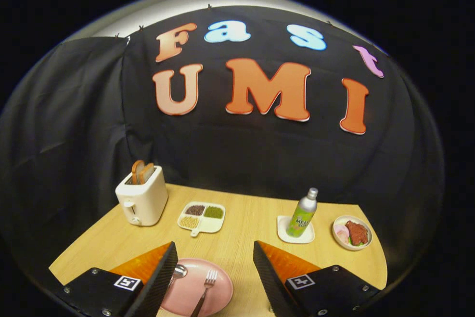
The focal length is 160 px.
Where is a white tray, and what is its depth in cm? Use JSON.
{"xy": [209, 224], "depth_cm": 52.7}
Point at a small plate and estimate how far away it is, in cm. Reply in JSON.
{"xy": [341, 220], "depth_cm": 45.9}
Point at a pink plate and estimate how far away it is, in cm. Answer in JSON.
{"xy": [187, 288], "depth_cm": 29.6}
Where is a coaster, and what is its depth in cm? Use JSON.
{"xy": [307, 237], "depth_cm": 43.6}
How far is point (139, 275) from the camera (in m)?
0.079
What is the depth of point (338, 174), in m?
0.577
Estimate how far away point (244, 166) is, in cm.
74.2
